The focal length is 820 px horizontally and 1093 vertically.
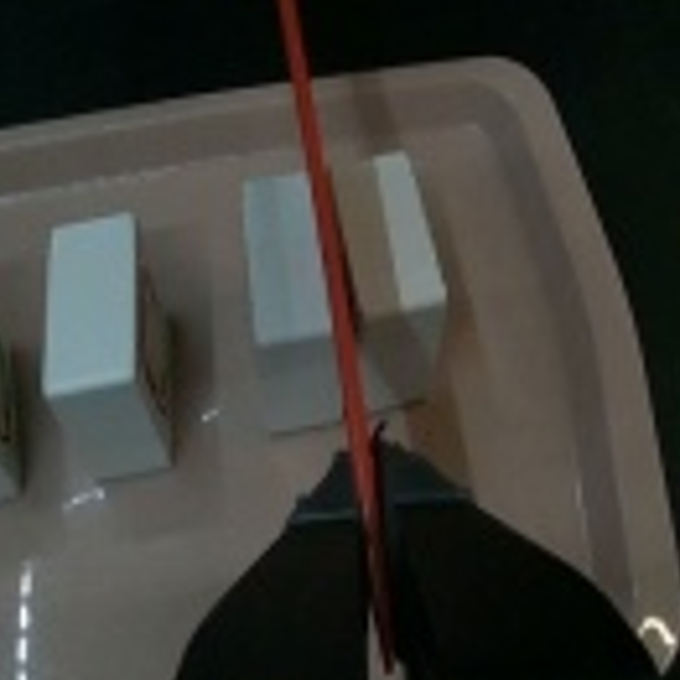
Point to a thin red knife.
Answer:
(308, 121)

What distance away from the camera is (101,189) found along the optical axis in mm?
236

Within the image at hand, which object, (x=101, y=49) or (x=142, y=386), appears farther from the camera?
(x=101, y=49)

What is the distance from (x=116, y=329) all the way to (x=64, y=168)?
0.227 ft

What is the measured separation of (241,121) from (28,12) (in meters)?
0.085

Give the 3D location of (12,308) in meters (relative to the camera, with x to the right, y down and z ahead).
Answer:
(-0.089, -0.006, 0.223)

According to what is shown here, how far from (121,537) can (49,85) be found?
0.116 meters

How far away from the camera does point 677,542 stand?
0.193 metres

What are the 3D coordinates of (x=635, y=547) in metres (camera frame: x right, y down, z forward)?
(0.066, 0.035, 0.180)

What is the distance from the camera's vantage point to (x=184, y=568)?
0.195 meters

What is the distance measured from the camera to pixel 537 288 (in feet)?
0.707

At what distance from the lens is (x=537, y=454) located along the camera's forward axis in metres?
0.200

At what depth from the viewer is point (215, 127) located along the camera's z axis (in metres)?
0.234

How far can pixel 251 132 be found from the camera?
0.237 metres

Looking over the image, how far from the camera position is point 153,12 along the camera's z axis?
10.37 inches

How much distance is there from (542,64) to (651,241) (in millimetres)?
55

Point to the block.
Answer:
[391,262]
